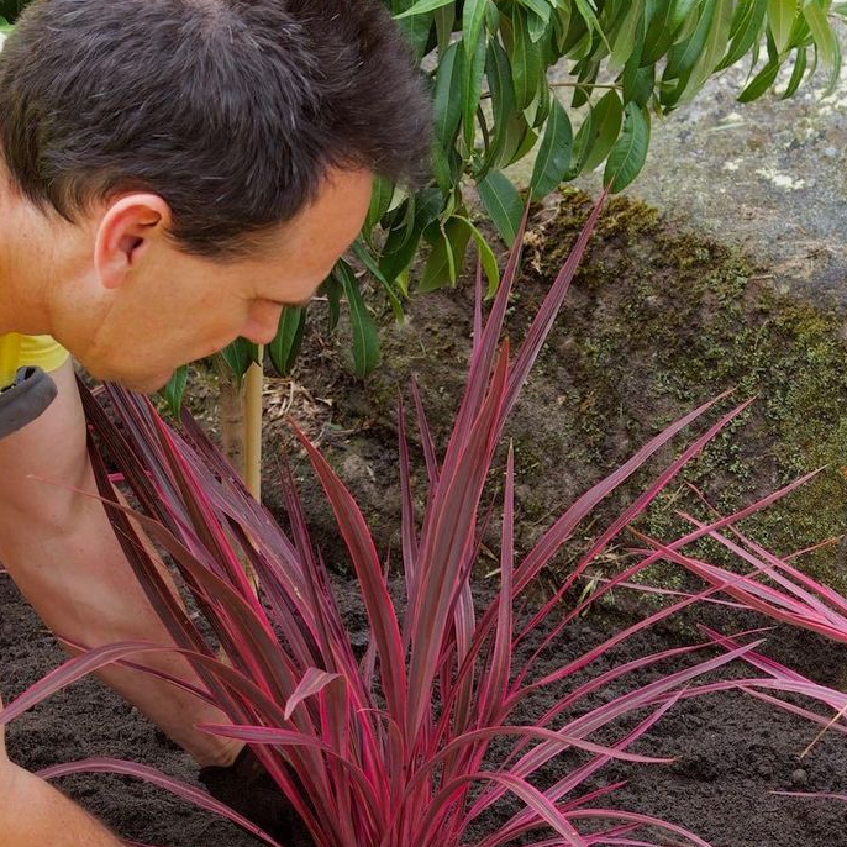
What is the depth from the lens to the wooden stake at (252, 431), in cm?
183.8
